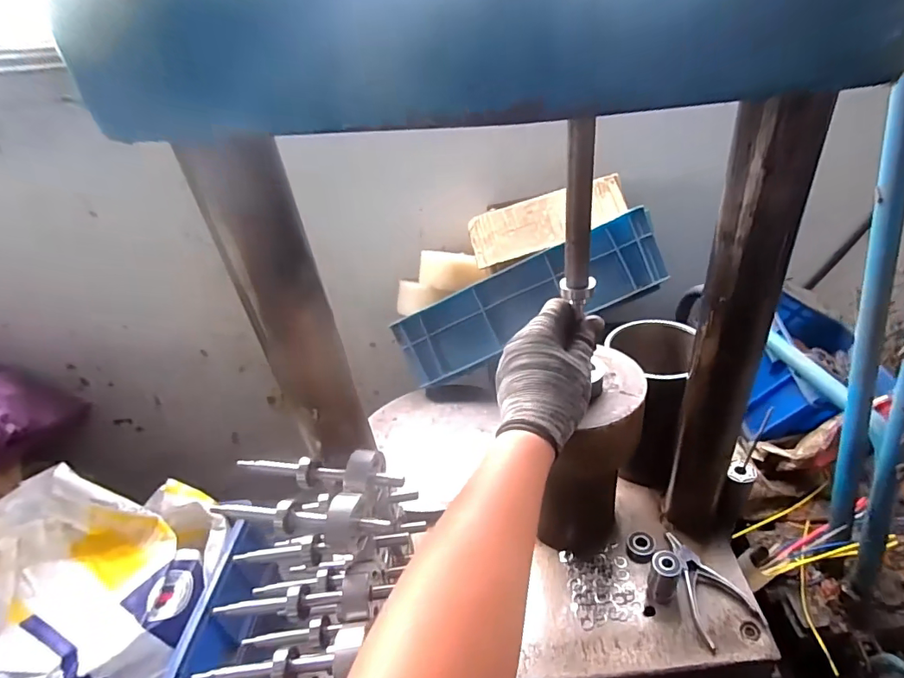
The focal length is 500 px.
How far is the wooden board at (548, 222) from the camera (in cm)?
78.8
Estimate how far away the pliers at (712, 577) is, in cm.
56.2
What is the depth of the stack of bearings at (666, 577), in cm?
55.1
